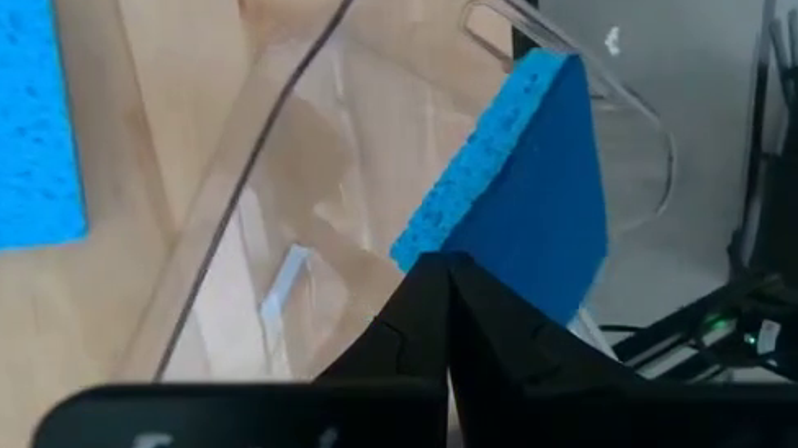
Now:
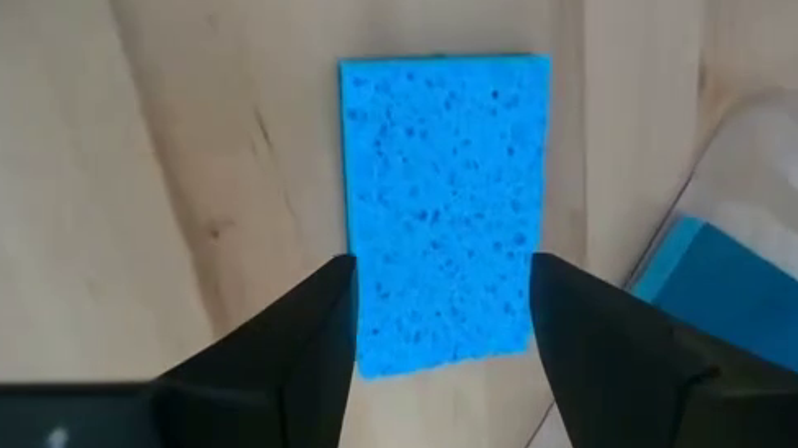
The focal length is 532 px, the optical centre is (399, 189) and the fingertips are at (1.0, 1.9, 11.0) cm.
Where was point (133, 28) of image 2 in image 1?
out of view
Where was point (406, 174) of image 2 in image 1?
out of view
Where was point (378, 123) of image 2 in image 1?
out of view
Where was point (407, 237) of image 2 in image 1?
out of view
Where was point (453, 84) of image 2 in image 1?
out of view
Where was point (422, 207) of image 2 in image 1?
out of view
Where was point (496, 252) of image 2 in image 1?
[20, 137]
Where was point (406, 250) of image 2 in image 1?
out of view
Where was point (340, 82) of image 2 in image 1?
out of view
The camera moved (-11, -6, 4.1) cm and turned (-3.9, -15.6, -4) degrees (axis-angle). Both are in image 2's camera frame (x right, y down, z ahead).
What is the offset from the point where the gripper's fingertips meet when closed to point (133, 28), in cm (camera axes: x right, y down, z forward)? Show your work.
Match in image 1: out of view, so can't triangulate
Depth ≈ 14.2 cm
Right of the camera = (x - centre x) * depth / focal length = (133 - 399) * 14.2 / 532 = -7.1 cm
Down from the camera = (y - centre y) * depth / focal length = (28 - 189) * 14.2 / 532 = -4.3 cm
Offset = (right, down, depth) - fingertips = (-7.1, -4.3, 14.2) - (1.0, 1.9, 11.0) = (-8.1, -6.2, 3.2) cm
Between the fingers? no
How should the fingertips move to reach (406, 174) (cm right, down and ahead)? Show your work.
Match in image 1: out of view, so can't triangulate
Depth ≈ 15.8 cm
Right of the camera = (x - centre x) * depth / focal length = (406 - 399) * 15.8 / 532 = 0.2 cm
Down from the camera = (y - centre y) * depth / focal length = (174 - 189) * 15.8 / 532 = -0.4 cm
Offset = (right, down, depth) - fingertips = (0.2, -0.4, 15.8) - (1.0, 1.9, 11.0) = (-0.8, -2.3, 4.8) cm
Between the fingers? no
